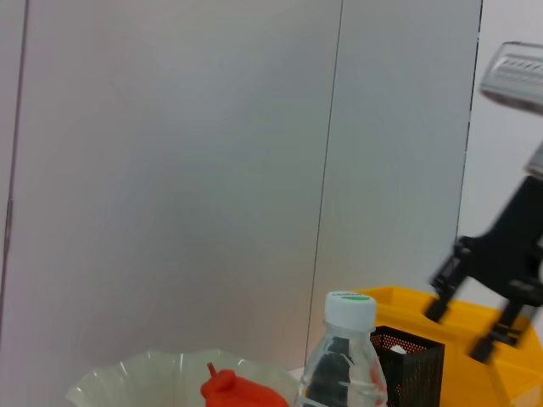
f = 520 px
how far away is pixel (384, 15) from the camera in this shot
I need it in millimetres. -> The depth is 776 mm.
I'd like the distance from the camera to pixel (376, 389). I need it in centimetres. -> It's 31.5 cm away.
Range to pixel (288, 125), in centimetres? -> I'd say 65.5 cm.
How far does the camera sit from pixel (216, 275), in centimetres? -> Maybe 59.8 cm.
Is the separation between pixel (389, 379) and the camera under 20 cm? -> no
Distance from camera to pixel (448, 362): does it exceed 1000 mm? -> no
